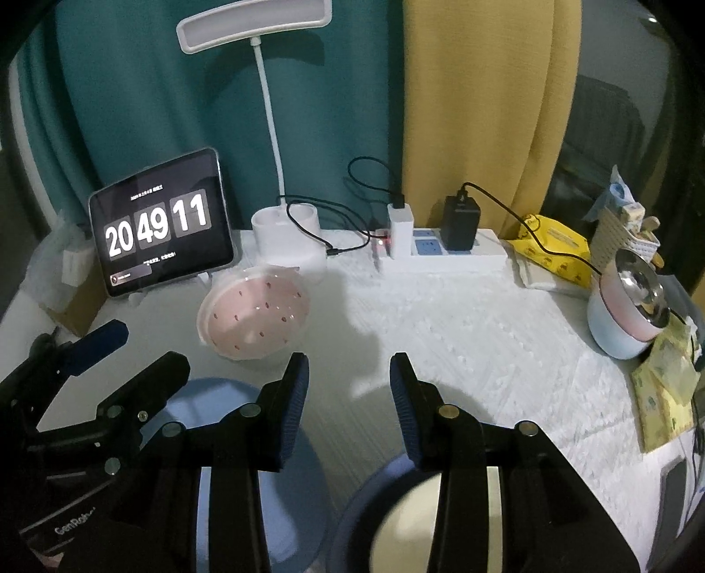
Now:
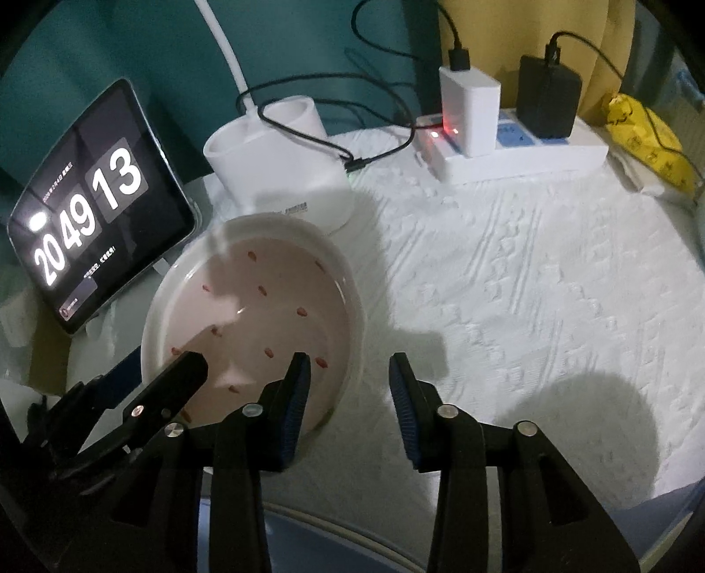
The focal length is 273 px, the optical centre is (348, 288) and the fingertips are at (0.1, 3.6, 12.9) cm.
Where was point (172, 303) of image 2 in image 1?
[216, 300]
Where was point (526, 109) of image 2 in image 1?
[444, 230]
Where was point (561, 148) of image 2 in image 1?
[462, 257]
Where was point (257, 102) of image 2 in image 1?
[287, 202]
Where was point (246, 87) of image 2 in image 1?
[283, 193]
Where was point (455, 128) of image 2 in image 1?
[389, 241]
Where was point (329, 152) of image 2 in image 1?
[319, 242]
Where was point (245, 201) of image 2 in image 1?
[266, 256]
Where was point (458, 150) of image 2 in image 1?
[388, 254]
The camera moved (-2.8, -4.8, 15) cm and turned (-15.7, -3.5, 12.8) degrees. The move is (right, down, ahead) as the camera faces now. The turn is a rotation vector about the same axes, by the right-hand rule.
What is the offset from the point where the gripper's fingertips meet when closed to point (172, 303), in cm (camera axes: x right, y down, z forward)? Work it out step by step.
Same point in image 1: (216, 300)
Lens distortion: too large to triangulate
Depth ≈ 13.1 cm
Right of the camera ≈ -10.0 cm
Down from the camera ≈ 0.9 cm
From the fingertips = (right, down, depth) − fingertips = (-10.0, 0.9, 13.1) − (0.1, 3.6, 12.9) = (-10.1, -2.7, 0.2) cm
Between the fingers? no
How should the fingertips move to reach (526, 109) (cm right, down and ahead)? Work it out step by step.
Same point in image 1: (444, 230)
Lens distortion: too large to triangulate
Depth ≈ 15.1 cm
Right of the camera ≈ 14.5 cm
Down from the camera ≈ -14.6 cm
From the fingertips = (right, down, depth) − fingertips = (14.5, -14.6, 15.1) − (0.1, 3.6, 12.9) = (14.4, -18.2, 2.2) cm
Between the fingers? no
